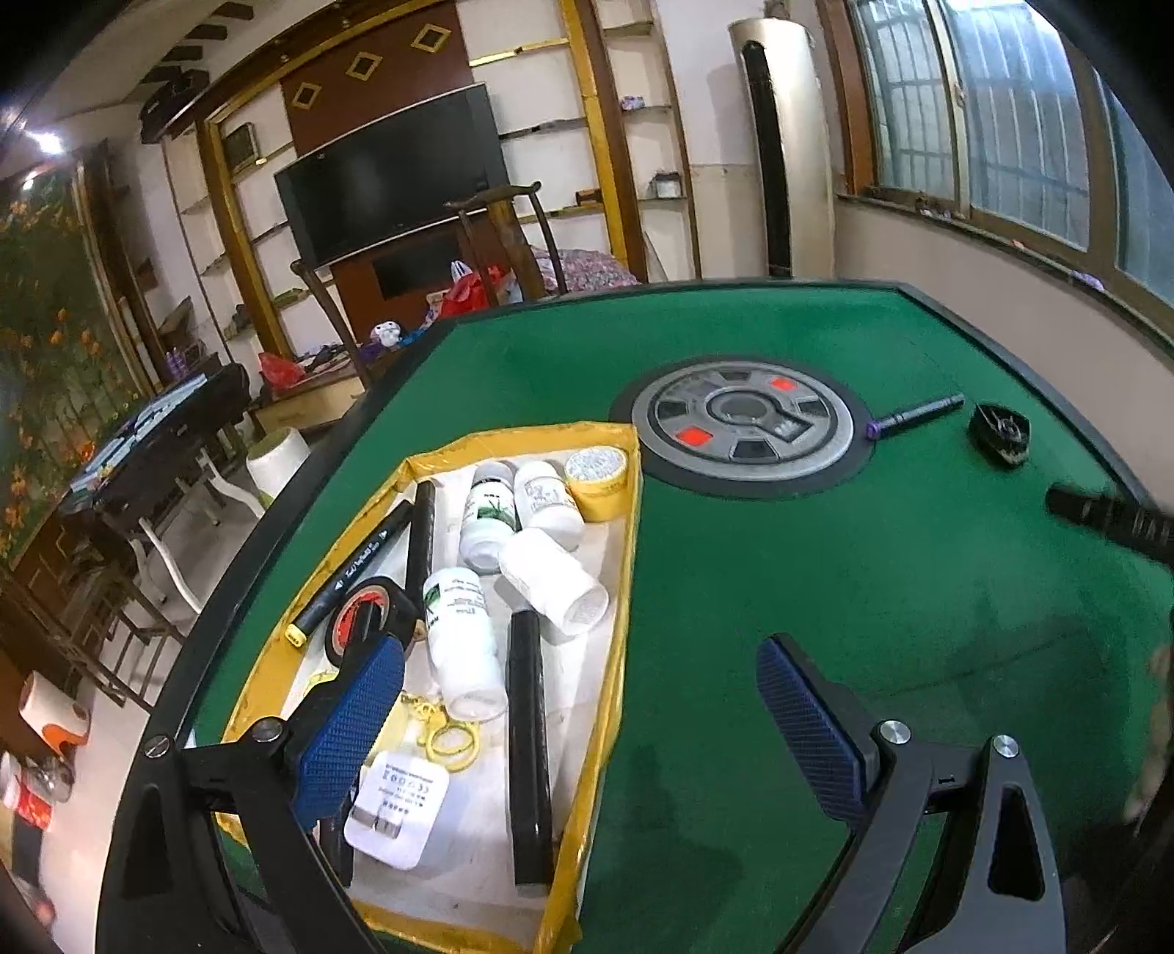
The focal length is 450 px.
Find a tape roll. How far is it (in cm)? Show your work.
Position in the image: (596, 472)
Endpoints: (595, 447), (595, 522)
Apparent span = 522 - 447 = 75 px
Physical span: about 4.8 cm
Distance from the camera = focal length * physical span / apparent span = 450 * 4.8 / 75 = 28.8 cm
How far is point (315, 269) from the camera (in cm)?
195.0
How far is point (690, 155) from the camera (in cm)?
166.4
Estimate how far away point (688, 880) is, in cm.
12.4
